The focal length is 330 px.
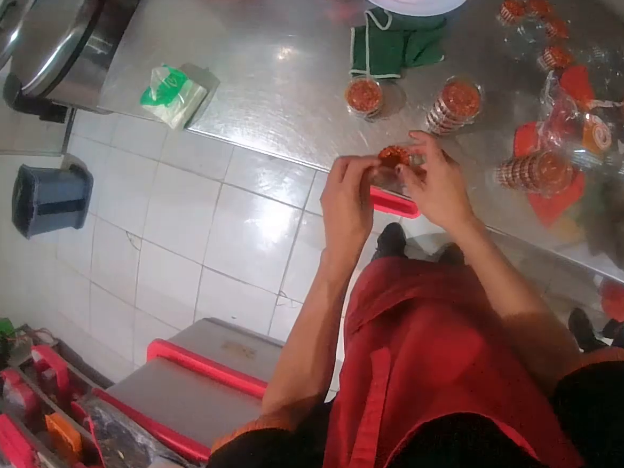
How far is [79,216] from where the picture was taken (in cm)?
165.0

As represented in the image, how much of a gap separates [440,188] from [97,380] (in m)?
2.015

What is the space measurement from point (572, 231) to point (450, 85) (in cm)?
37.0

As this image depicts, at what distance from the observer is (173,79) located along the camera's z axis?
19.24 inches

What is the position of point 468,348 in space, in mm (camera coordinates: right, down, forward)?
(165, 125, 310)

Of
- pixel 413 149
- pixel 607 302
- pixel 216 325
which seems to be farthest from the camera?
pixel 216 325

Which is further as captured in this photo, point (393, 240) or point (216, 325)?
point (216, 325)

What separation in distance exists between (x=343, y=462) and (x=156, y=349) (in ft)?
3.909

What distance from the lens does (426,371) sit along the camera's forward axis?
0.295 m

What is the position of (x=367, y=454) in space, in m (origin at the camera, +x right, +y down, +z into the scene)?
(0.036, 0.174, 0.215)

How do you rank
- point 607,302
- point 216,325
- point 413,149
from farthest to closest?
point 216,325 > point 607,302 > point 413,149

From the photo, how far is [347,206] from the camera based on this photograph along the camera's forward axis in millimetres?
425

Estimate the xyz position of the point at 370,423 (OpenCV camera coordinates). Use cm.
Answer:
(4.5, 16.6, 25.1)

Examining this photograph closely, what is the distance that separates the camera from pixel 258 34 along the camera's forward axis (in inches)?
21.03

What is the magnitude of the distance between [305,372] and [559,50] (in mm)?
695

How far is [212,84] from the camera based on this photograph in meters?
0.556

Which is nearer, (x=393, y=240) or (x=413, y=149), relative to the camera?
(x=413, y=149)

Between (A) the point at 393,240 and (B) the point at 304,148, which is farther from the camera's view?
(A) the point at 393,240

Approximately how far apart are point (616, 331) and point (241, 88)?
2.095 meters

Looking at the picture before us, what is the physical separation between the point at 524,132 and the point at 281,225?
1.210m

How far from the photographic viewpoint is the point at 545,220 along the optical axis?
1.552 feet

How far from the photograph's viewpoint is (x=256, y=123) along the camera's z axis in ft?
1.801

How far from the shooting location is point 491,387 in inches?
9.74
